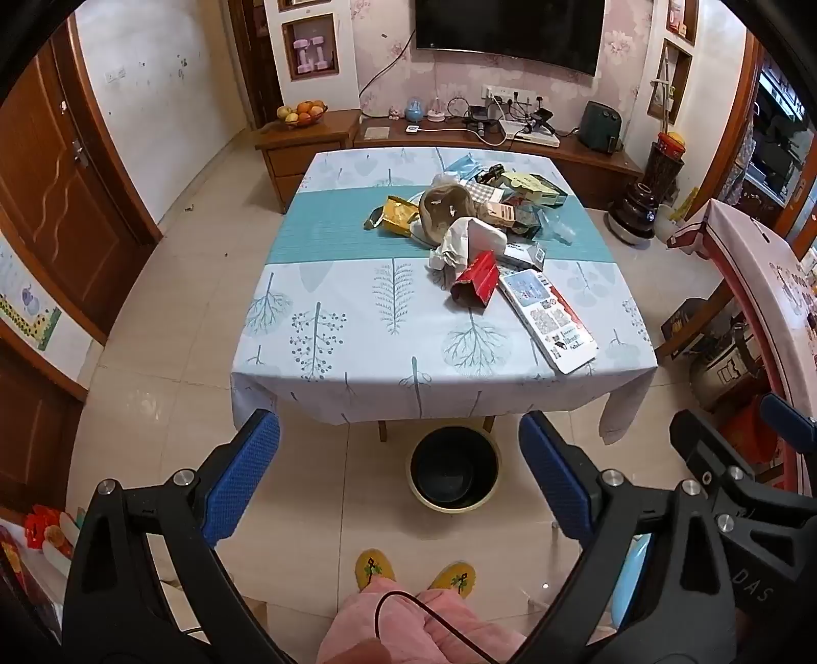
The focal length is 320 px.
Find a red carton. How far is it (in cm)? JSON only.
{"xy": [477, 281], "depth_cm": 43.4}
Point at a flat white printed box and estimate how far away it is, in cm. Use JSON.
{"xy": [549, 317], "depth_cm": 42.6}
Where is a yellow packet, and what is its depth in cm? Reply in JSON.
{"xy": [395, 215], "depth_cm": 55.2}
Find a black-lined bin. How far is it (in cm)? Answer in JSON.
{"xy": [454, 469], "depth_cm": 89.8}
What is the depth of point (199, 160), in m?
2.25
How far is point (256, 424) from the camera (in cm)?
9.8
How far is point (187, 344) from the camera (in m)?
1.26
